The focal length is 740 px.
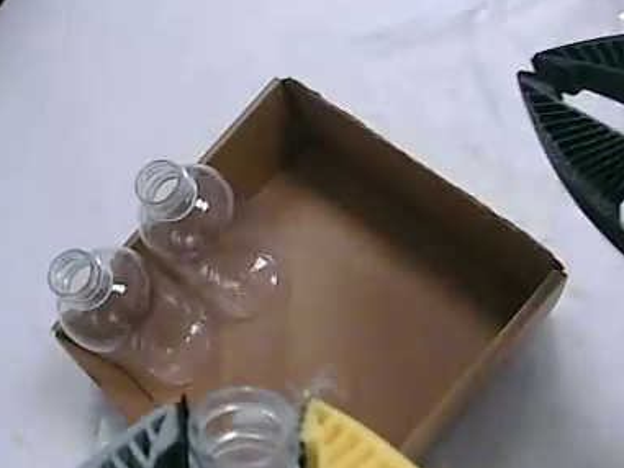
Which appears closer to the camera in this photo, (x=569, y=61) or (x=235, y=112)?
(x=569, y=61)

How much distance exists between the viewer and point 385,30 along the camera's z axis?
1.287ft

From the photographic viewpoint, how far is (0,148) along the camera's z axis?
15.73 inches

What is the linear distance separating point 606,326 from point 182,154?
8.59 inches

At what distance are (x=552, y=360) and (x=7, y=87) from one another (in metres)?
0.32

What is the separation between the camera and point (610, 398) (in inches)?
13.04

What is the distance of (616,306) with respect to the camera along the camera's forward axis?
34.2 centimetres

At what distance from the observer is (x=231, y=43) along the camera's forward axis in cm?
40.1

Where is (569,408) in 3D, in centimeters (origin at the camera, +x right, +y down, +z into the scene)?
(11.1, 7.6, 33.2)

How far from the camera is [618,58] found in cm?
23.3

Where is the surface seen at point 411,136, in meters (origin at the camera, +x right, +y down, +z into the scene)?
(0.049, -0.048, 0.376)

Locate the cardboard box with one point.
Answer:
(490, 357)

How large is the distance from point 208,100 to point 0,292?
5.85 inches

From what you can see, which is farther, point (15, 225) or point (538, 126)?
point (15, 225)

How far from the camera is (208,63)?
39.9cm

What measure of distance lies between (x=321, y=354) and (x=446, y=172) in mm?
106

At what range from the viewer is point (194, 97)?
0.40 metres
